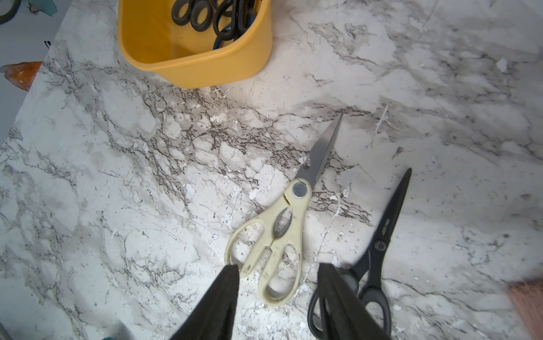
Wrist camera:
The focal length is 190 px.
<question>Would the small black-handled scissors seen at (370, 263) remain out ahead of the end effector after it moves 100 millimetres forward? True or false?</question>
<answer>False.</answer>
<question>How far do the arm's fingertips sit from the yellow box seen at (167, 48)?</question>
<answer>Something like 28.1 centimetres.</answer>
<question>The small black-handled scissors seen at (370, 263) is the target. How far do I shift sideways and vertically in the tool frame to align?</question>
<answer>You'd move 9.0 centimetres to the right and 6.3 centimetres down.</answer>
